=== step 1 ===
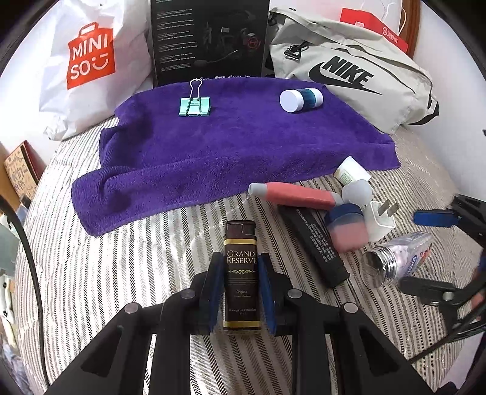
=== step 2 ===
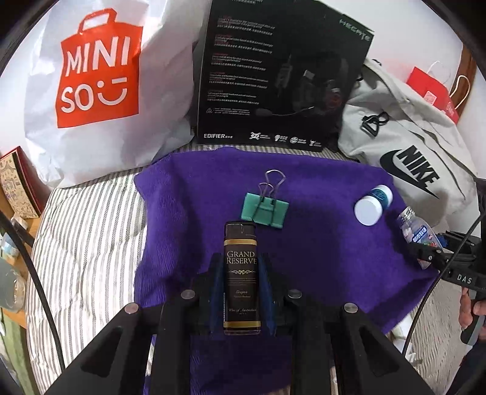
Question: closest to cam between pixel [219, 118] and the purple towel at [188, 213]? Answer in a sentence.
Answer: The purple towel at [188, 213] is in front.

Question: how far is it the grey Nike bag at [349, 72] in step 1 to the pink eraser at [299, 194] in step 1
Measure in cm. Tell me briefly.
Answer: approx 30.2 cm

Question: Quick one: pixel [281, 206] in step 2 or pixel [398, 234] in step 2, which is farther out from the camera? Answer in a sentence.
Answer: Pixel [398, 234] in step 2 is further.

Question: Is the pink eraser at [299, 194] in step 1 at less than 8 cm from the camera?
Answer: No

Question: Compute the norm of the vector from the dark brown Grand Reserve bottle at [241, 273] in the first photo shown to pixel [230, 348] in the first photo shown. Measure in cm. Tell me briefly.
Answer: Approximately 5.1 cm.

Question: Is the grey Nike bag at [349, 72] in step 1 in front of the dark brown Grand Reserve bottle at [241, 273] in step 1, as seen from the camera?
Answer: No

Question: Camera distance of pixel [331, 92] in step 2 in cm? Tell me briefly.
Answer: 19.8 cm, roughly.

